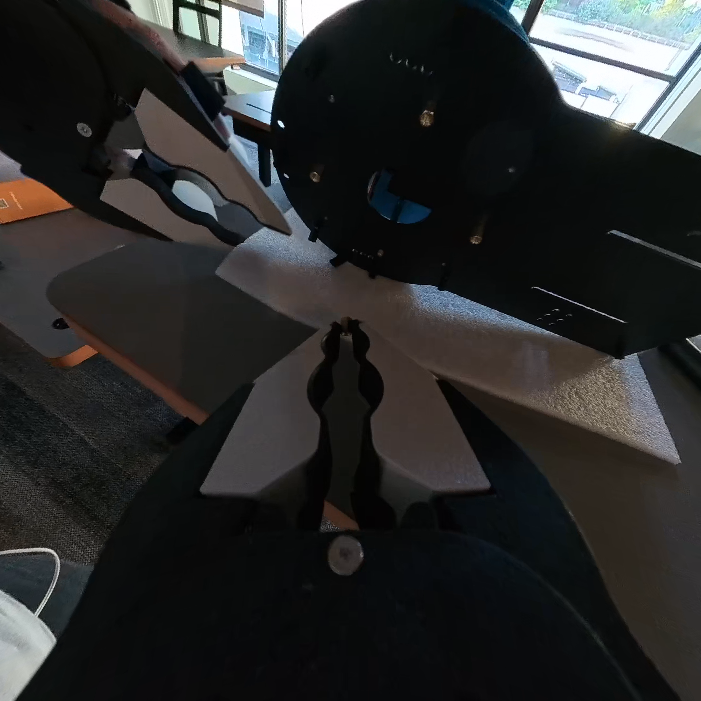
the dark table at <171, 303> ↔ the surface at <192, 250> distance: 5.9 centimeters.
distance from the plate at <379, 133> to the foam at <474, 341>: 14.3 centimeters.
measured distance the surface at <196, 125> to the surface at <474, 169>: 14.4 centimeters.
